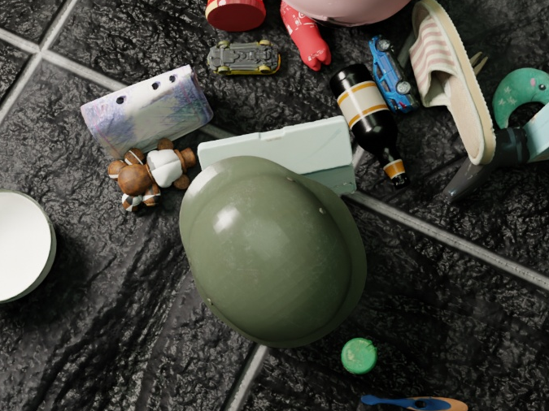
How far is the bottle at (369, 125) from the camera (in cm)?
103.2
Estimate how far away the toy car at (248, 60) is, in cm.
109.0
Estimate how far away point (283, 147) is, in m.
0.965
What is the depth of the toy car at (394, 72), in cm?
105.6
